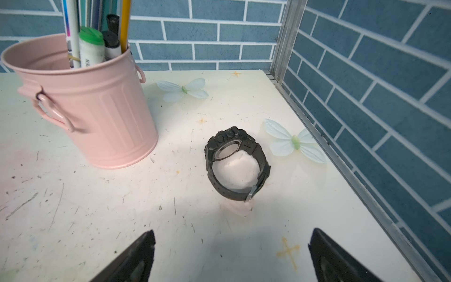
Q: What's the distance from the claw tips to the pink pencil cup @ 93,99? Round it. Tell me briefly.
A: 6 inches, roughly.
Q: What distance lies between the chunky black watch @ 234,136 and the tips of the gripper? Round it. Tell me briefly.
A: Around 5 inches to the chunky black watch @ 234,136.
